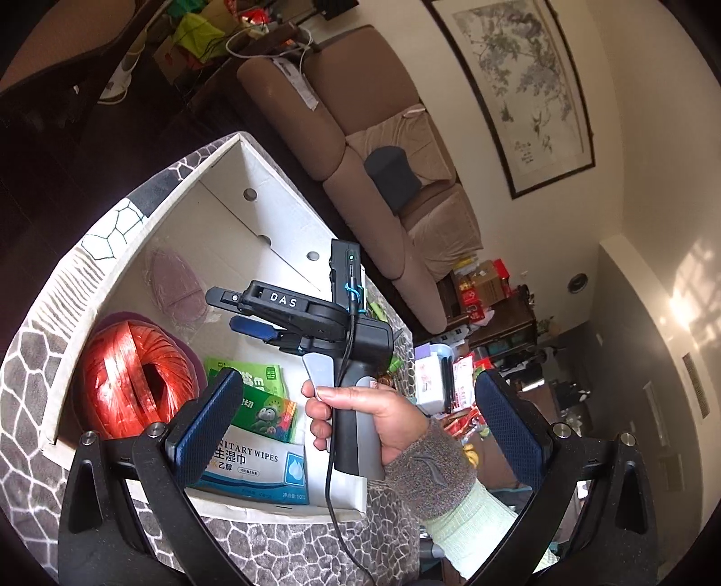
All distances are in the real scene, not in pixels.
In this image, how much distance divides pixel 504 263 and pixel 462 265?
1.789 ft

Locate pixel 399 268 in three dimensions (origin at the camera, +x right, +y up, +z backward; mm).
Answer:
(209, 111, -1422)

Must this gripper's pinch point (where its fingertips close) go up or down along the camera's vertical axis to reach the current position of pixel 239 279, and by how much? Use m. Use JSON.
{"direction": "up", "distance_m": 0.050}

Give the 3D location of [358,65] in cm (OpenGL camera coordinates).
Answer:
(-0.2, 122.6, -114.9)

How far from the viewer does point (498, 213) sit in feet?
6.761

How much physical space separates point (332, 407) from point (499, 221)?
238.3 centimetres

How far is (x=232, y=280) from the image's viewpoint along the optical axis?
35.2cm

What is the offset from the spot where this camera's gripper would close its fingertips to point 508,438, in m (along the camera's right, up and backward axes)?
(0.053, -0.017, 0.053)

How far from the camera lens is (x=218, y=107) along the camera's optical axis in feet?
2.763

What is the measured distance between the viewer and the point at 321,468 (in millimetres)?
302

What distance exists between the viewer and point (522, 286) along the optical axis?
2629mm

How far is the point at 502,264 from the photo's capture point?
92.95 inches

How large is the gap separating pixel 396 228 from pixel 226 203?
4.054ft

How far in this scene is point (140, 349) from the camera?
134 mm

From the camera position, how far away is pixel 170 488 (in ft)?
0.141

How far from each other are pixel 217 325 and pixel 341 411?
200 millimetres

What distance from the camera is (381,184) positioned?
141.3 centimetres

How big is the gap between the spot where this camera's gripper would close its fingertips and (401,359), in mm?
740

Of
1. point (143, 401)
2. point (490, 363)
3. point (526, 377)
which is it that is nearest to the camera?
point (143, 401)

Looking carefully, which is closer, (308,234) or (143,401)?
(143,401)

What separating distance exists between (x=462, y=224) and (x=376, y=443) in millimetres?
1889

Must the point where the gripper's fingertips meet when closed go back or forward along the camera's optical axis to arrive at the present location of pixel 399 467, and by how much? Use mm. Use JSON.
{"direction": "forward", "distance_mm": 43}

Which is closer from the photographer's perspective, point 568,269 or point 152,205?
point 152,205

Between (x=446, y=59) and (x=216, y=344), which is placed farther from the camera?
(x=446, y=59)

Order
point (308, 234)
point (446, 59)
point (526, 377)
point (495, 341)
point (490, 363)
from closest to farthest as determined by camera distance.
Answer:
point (308, 234)
point (490, 363)
point (446, 59)
point (495, 341)
point (526, 377)

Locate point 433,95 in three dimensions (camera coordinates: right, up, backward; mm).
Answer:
(484, 1251, -1423)

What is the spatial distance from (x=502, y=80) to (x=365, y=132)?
1.094 metres
